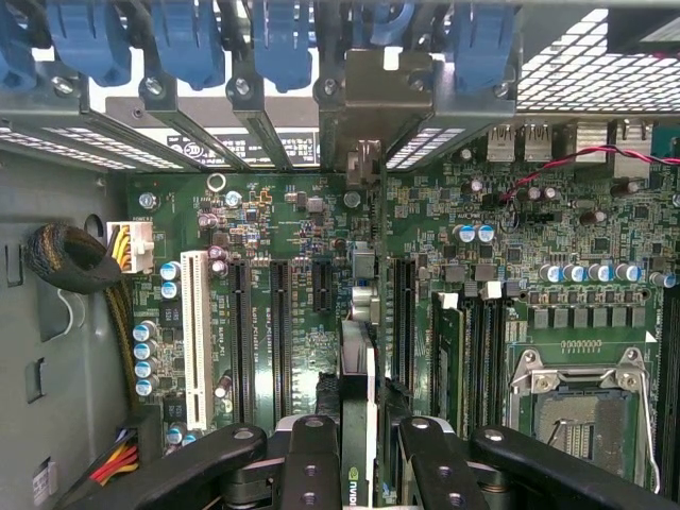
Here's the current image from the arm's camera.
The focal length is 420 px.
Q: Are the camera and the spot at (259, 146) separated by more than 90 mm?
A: Yes.
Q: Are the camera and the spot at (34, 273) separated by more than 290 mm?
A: No.
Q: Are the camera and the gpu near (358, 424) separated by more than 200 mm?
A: No.
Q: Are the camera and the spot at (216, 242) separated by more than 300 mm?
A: No.
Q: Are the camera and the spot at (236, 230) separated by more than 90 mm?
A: Yes.
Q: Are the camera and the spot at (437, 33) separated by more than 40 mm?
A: Yes.
